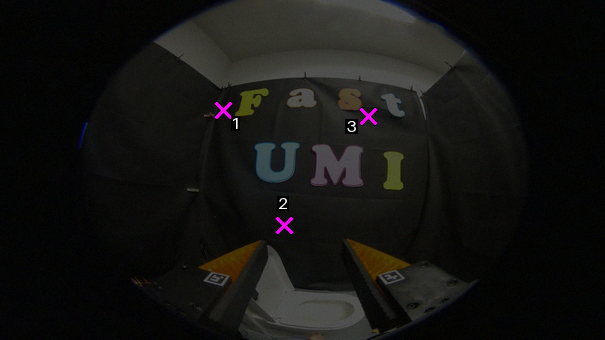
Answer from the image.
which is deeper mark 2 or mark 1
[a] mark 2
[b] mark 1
b

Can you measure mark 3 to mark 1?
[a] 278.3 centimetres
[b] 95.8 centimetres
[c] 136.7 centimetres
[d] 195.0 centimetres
c

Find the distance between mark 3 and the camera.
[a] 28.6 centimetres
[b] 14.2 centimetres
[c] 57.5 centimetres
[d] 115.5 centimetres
d

